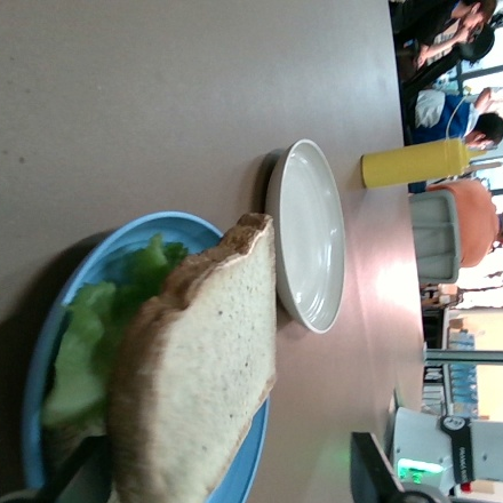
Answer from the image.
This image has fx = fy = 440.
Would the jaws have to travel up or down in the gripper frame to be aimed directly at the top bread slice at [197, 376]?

up

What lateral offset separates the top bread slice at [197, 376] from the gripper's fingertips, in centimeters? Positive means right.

-1.5

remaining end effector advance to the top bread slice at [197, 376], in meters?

0.013

